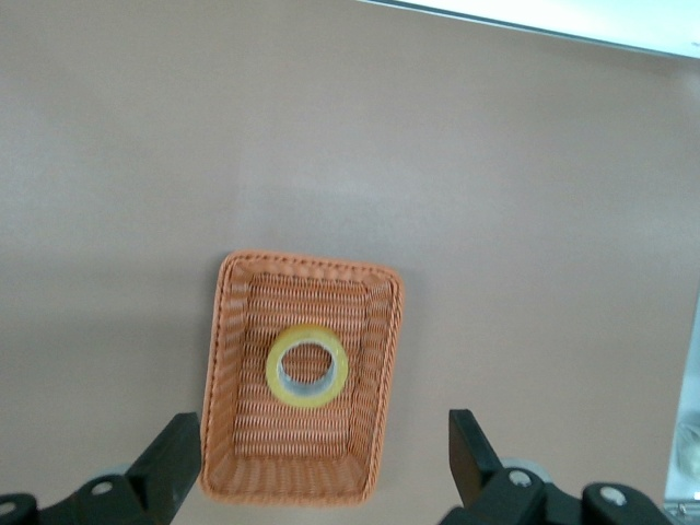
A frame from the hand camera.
After setting the jaws for the tape and then reaching for the basket located at x=270, y=453, is the jaw gap too wide or too narrow?
Too narrow

If someone claimed the tape is smaller than the basket located at x=270, y=453, would they be in error?
No

